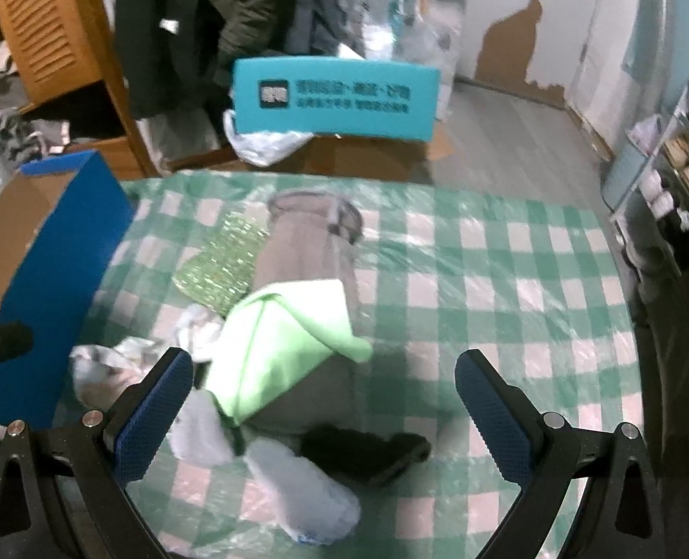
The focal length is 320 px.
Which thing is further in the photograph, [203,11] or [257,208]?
[203,11]

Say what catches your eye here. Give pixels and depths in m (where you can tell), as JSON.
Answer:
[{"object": "grey-brown garment", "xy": [310, 235], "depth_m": 0.269}, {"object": "wooden louvred wardrobe", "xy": [35, 19]}, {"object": "black sock", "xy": [364, 447], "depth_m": 0.201}, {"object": "light green cloth", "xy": [282, 347], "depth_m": 0.239}]

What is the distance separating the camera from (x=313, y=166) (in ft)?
1.897

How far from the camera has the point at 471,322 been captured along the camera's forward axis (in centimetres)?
28.7

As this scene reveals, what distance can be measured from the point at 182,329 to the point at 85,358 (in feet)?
0.282

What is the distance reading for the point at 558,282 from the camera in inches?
11.60

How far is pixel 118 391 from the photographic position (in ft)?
0.597

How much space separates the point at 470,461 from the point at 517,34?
5.556ft

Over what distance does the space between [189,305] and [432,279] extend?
0.238 meters

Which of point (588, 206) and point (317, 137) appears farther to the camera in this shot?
point (588, 206)

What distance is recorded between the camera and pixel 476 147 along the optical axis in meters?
1.016

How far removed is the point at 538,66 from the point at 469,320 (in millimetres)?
1649

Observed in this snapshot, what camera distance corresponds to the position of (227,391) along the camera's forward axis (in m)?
0.226

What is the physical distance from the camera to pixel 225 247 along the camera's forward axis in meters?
0.302

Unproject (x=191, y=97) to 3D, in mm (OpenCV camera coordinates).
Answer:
(-308, -370, 513)

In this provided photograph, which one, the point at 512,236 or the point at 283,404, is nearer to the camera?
the point at 283,404

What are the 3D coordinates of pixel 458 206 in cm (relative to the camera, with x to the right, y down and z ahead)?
(12.9, -8.1, 33.5)

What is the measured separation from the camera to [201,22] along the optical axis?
40.1 centimetres
